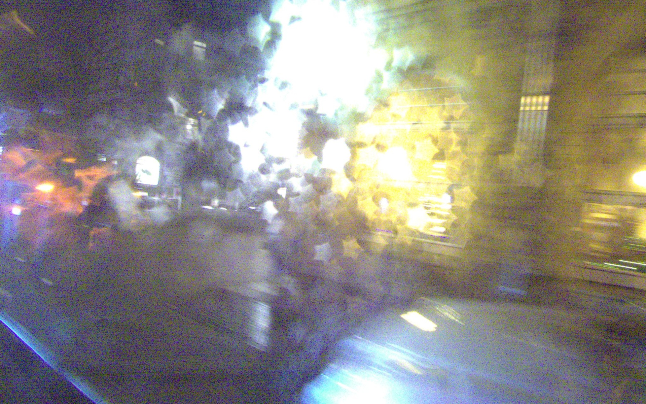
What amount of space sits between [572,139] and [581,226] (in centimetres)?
108

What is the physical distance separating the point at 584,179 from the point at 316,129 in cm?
431

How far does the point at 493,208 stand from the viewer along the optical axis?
4631 millimetres

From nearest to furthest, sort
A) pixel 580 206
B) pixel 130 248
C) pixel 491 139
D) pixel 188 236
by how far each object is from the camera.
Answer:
pixel 580 206, pixel 491 139, pixel 130 248, pixel 188 236

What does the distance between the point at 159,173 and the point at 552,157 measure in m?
31.2

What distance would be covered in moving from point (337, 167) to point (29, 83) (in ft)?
51.2

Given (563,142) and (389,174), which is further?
(389,174)

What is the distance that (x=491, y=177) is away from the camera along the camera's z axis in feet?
15.2

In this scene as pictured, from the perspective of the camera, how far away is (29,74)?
13700 millimetres

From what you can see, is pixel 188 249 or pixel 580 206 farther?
pixel 188 249

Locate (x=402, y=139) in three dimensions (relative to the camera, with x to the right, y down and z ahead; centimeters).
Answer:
(134, -118, 570)

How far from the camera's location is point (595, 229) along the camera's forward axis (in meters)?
4.30

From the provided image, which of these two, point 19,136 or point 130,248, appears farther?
point 19,136

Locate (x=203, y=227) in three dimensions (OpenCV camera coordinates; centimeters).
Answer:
(-447, 57, 1228)

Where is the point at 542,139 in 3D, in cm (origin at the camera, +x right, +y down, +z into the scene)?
(287, -91, 436)

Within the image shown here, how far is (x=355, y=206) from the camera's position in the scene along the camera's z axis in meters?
6.00

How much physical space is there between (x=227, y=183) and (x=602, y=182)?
31.1 m

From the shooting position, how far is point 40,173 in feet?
29.9

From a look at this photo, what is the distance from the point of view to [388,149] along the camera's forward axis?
6.26 m

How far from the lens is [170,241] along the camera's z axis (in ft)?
26.7

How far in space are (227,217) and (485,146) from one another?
38.3ft

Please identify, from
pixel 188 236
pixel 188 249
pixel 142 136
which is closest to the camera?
pixel 188 249

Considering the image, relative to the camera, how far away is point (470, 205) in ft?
15.8
